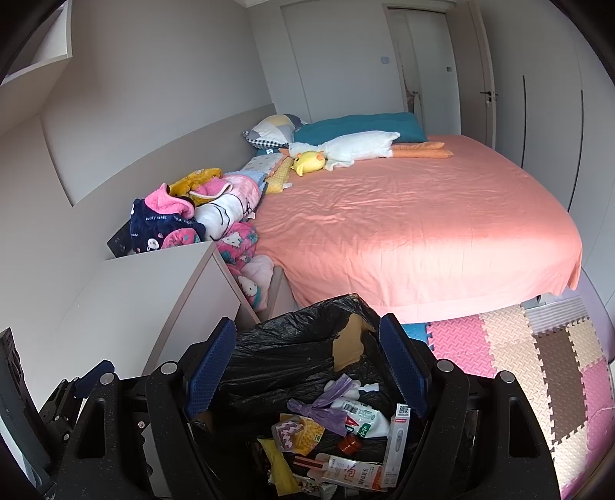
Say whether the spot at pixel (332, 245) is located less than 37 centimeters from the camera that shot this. no
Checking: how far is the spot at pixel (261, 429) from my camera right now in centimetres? 37.4 centimeters
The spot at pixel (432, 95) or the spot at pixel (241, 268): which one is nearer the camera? the spot at pixel (241, 268)
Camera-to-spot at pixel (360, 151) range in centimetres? 135.8 centimeters
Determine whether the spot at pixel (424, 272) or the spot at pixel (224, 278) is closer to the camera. the spot at pixel (224, 278)
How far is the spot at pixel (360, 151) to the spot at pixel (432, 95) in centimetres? 298.7 centimeters
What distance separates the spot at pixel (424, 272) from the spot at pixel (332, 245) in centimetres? 34.8 centimeters
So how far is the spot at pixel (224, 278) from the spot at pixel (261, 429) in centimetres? 32.9 centimeters
